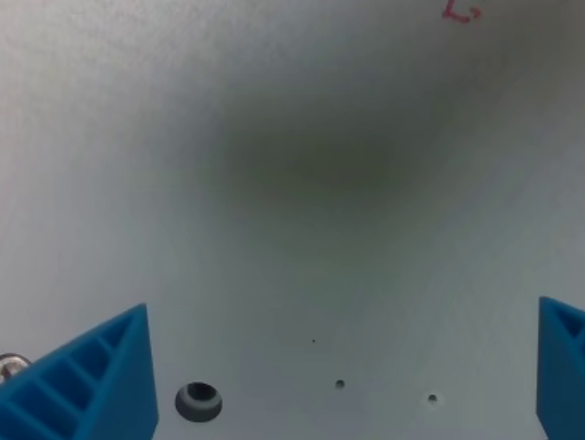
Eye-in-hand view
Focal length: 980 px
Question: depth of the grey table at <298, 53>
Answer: Approx. 12.9in.

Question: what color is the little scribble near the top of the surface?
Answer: the scribble is red.

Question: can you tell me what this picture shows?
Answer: it's a view down at a mostly empty grey surface with a few holes in it, with two blue gripper fingers at the bottom corners and a small red mark near the top.

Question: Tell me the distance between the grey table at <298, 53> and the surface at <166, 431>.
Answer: Approx. 6.2in.

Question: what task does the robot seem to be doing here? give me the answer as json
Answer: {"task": "unclear", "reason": "the gripper is open over a mostly bare surface with nothing held"}

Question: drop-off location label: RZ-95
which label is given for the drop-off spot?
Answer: it's RZ-95

